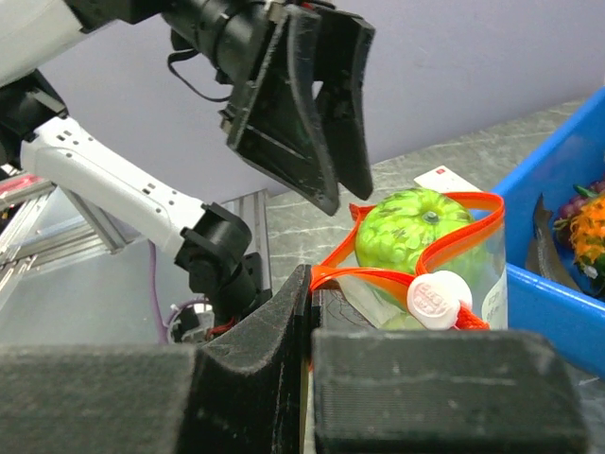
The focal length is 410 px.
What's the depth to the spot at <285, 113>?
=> 260 mm.
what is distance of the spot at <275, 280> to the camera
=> 610 mm.
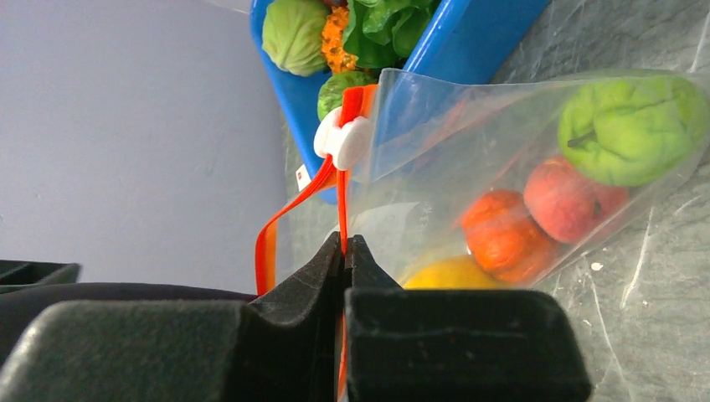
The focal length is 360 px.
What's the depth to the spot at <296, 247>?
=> 745 mm.
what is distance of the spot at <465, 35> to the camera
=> 271 mm.
